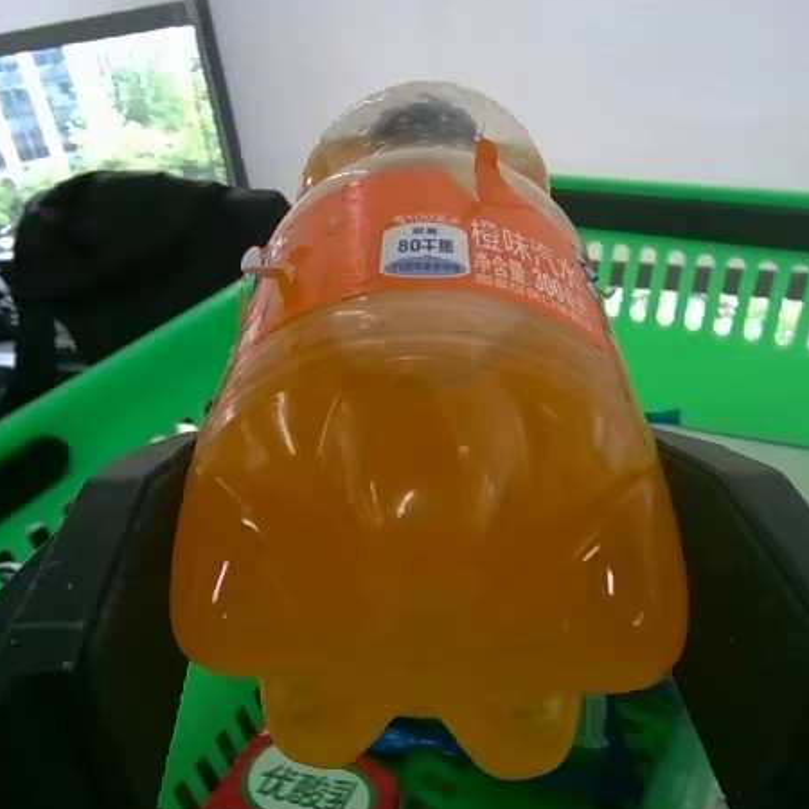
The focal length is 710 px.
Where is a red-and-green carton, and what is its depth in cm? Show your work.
Position in the image: (293, 804)
Edge pixels: (214, 790), (400, 790)
Span in pixels = 400 - 214 = 186 px
Physical span ≈ 7.2 cm
Depth = focal length * physical span / span in pixels = 710 * 7.2 / 186 = 27.5 cm
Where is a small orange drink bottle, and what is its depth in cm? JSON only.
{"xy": [428, 471], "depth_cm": 7.2}
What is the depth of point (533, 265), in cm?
9.5
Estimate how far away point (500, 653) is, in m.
0.08
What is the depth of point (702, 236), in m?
0.30
